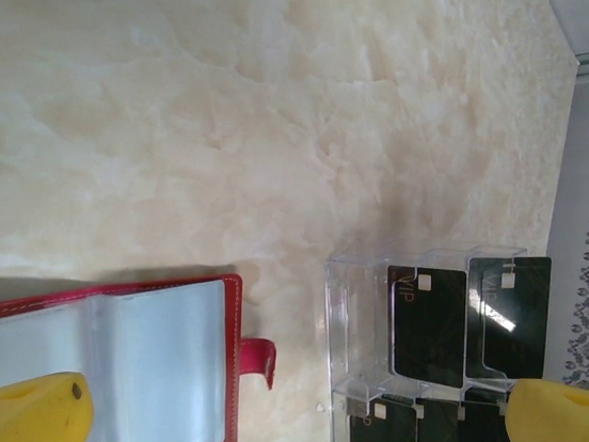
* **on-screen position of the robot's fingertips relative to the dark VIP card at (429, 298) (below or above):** Below.
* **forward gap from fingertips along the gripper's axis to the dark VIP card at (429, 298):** 0.176 m.
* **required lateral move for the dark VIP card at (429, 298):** Right.
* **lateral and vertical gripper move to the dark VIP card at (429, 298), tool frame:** 0.090 m right, then 0.090 m down.
